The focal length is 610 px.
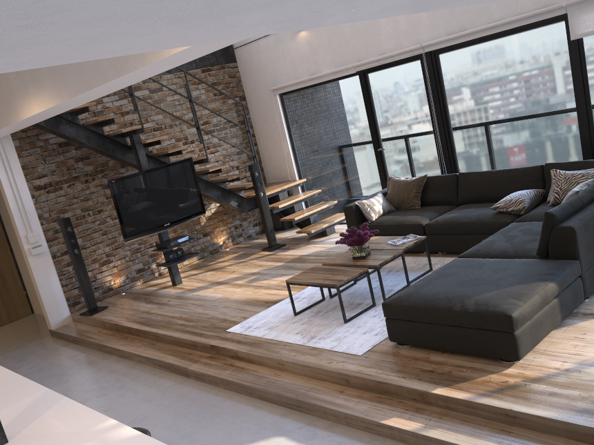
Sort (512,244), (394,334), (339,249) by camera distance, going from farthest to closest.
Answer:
(339,249)
(512,244)
(394,334)

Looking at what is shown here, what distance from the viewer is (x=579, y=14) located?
5.96 metres

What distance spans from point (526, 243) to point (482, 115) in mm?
2589

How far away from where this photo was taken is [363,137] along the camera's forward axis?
8.31 metres

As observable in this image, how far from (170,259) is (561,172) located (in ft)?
14.7

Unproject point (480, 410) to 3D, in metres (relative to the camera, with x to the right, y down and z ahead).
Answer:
(1.04, 1.06, 3.46)

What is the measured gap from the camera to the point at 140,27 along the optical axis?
3.81 feet

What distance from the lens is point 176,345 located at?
229 inches

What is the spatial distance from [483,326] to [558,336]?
0.58m

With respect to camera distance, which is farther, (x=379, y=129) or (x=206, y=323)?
(x=379, y=129)

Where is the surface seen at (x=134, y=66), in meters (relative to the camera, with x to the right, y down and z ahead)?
(-0.88, -0.84, 3.32)

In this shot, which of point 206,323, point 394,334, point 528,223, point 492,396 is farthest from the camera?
point 206,323

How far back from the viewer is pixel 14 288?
8785 millimetres

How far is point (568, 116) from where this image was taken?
639 centimetres

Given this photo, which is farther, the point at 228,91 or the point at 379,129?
the point at 228,91

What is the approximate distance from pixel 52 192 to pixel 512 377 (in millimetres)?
5901

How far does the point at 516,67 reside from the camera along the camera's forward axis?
260 inches

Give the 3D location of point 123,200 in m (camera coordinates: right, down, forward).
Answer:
(-2.02, -0.26, 7.11)

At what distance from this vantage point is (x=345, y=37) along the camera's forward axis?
7.95m

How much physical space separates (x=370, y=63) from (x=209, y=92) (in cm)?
260

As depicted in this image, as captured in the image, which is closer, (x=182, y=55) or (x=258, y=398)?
(x=182, y=55)

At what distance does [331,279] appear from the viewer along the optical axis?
17.1 feet

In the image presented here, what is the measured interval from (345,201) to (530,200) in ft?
11.1
